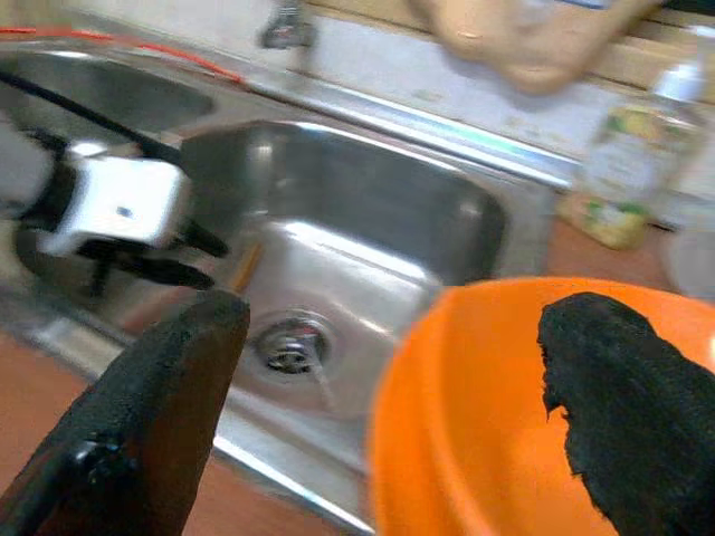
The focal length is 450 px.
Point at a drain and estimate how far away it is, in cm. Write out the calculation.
Location: (292, 346)
Opposite edges: (254, 348), (327, 344)
Size in pixels = √((327 - 254)² + (348 - 344)²) = 73 px
Physical size ≈ 7.8 cm
Depth = focal length × physical size / size in pixels = 450 × 7.8 / 73 = 48.1 cm
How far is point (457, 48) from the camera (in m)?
0.506
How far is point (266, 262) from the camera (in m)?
0.559
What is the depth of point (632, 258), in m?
0.408
